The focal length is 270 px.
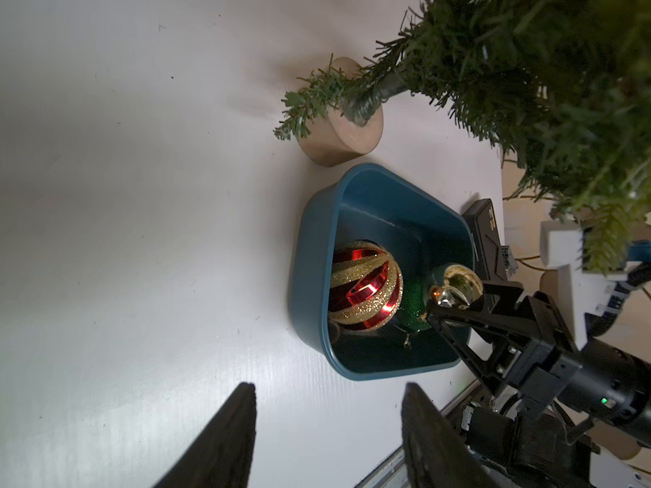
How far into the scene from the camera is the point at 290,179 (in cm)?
24.8

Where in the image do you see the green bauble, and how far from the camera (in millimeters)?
(412, 314), 314 millimeters

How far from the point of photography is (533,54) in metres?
0.109

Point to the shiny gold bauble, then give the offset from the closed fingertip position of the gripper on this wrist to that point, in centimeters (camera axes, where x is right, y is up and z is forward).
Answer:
(458, 280), offset (13.4, 1.5, 18.0)

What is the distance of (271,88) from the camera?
239 millimetres

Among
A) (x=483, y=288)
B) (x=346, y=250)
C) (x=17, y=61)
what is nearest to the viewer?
(x=17, y=61)

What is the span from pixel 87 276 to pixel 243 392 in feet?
0.447

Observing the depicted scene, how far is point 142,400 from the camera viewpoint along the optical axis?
0.175 m

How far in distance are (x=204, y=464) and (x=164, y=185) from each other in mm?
170

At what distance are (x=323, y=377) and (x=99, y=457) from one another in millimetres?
168

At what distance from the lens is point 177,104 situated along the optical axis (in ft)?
0.629

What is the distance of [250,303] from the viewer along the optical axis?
0.728 feet

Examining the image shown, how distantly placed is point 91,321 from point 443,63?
0.794ft

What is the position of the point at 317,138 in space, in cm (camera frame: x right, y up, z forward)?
(-0.6, 8.6, 23.7)

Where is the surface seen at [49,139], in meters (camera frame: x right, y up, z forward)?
(-0.151, 0.054, 0.152)

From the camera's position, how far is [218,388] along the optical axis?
0.205 metres

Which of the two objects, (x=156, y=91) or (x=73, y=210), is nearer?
(x=73, y=210)

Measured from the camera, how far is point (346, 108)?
0.222 meters

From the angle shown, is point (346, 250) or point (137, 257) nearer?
point (137, 257)
